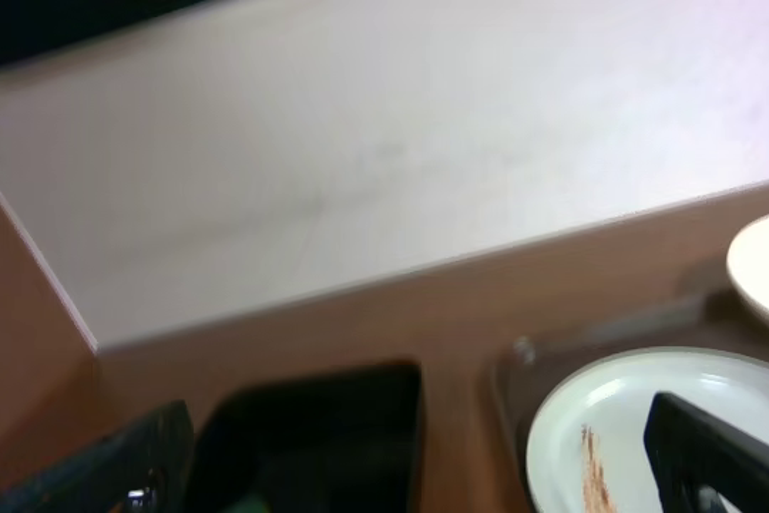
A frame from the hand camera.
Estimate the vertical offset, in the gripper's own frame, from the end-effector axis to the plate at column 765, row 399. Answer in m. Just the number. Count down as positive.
0.143
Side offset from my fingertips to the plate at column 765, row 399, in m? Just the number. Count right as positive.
0.224
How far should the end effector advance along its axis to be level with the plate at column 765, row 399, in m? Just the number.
0.157
